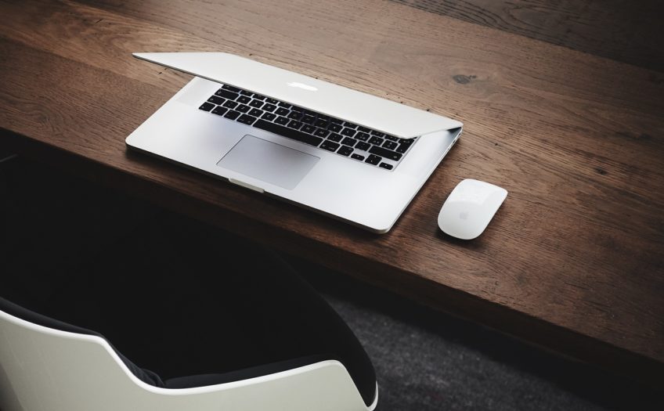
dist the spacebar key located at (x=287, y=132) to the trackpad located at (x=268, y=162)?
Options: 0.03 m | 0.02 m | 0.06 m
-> 0.06 m
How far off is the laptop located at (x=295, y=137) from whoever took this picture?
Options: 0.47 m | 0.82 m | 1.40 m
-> 1.40 m
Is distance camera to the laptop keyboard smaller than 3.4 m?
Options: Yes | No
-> Yes
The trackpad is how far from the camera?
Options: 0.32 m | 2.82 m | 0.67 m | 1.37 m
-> 1.37 m
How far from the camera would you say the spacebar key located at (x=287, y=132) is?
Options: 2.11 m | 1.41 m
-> 1.41 m
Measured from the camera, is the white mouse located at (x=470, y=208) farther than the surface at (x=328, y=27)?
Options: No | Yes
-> No
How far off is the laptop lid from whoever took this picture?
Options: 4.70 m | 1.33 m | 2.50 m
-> 1.33 m
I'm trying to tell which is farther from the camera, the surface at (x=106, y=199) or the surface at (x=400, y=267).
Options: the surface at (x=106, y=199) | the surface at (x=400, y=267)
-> the surface at (x=106, y=199)
